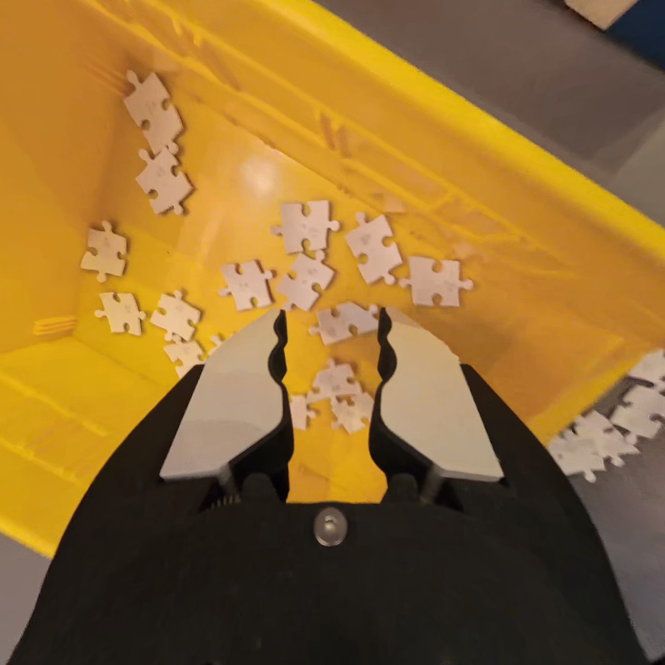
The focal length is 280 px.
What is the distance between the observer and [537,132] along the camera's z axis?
137 mm

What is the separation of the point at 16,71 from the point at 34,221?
0.223 ft

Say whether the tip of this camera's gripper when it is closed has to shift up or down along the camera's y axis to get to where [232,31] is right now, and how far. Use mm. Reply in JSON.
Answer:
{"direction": "up", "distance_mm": 67}

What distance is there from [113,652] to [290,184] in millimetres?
174

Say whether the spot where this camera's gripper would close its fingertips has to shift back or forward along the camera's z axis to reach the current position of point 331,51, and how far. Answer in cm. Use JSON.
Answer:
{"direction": "back", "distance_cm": 8.4}

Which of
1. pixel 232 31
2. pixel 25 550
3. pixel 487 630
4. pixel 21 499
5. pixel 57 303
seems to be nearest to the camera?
pixel 487 630

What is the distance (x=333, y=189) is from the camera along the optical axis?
6.08 inches

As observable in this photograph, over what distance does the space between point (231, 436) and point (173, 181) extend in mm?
163

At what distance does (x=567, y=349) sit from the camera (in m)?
0.13

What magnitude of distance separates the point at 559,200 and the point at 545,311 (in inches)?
4.34

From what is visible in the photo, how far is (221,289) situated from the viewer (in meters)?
0.18

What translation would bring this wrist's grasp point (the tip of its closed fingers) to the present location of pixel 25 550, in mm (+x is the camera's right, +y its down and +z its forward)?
(-357, 264, 181)

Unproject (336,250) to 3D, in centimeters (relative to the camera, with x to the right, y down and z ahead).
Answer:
(0.3, -4.9, 16.5)

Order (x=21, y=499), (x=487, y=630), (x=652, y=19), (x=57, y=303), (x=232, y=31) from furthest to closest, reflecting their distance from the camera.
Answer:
(x=57, y=303)
(x=21, y=499)
(x=652, y=19)
(x=232, y=31)
(x=487, y=630)

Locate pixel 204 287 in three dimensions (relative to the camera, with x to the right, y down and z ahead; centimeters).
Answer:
(-8.4, -2.9, 18.3)

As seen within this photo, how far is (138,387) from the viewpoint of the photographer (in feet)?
0.66

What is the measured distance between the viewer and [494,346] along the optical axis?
0.553 feet

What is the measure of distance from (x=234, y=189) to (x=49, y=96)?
0.282ft

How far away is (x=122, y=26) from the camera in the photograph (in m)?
0.11

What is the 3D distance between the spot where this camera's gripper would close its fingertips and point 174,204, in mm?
117

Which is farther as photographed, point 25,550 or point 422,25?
point 25,550

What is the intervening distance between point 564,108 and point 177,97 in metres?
0.20

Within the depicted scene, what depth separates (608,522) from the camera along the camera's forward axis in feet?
0.65

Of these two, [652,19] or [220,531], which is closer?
[220,531]

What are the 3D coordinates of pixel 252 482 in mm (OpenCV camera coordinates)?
(-17, 31, 58)

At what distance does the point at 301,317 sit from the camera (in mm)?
180

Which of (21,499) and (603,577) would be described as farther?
(21,499)
